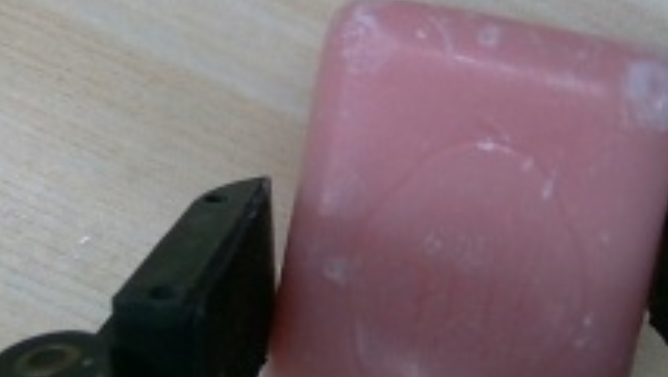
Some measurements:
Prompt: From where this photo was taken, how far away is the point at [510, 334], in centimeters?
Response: 8.2 centimeters

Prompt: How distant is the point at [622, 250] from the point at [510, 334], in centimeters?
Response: 1.7 centimeters

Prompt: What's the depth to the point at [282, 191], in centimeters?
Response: 12.5 centimeters

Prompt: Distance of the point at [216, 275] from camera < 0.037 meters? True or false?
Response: false

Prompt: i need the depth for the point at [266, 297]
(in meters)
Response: 0.091 meters

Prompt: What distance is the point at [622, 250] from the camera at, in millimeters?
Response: 80 millimeters

